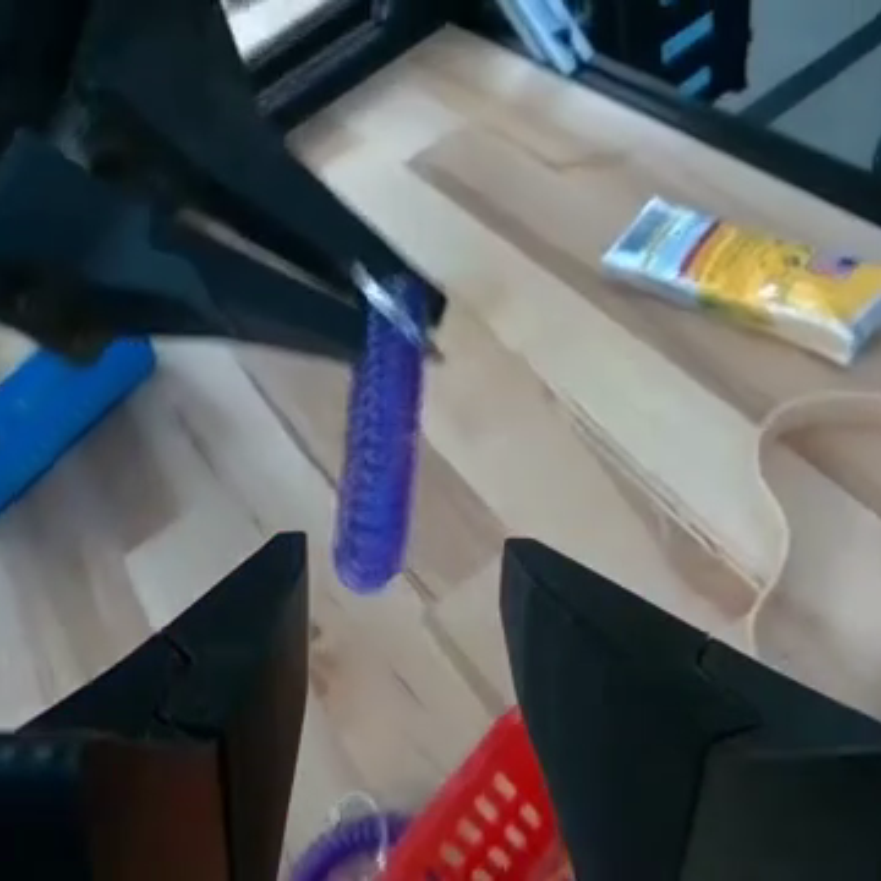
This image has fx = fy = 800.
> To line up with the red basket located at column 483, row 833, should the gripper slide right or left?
right
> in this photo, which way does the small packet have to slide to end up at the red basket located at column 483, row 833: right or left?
left
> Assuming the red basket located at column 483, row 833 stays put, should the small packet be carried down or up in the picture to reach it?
down
